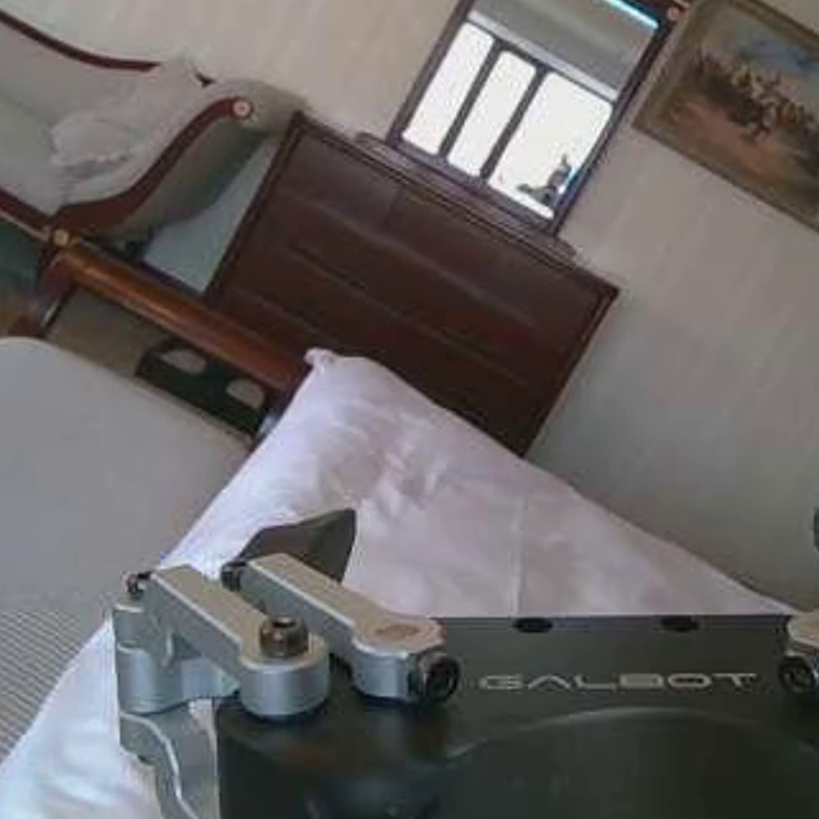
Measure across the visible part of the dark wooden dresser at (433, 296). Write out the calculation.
True size: about 114.2 cm
Edge pixels: (253, 203), (573, 369)
Apparent size = sqrt((573 - 253)^2 + (369 - 203)^2) = 360 px
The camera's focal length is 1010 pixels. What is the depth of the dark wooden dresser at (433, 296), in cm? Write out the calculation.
Depth = focal length * true size / apparent size = 1010 * 114.2 / 360 = 320.4 cm
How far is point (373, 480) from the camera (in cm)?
131.6
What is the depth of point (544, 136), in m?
3.60
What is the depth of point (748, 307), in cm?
375.1
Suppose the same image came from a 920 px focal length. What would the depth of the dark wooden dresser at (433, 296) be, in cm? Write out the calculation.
Depth = focal length * true size / apparent size = 920 * 114.2 / 360 = 291.8 cm
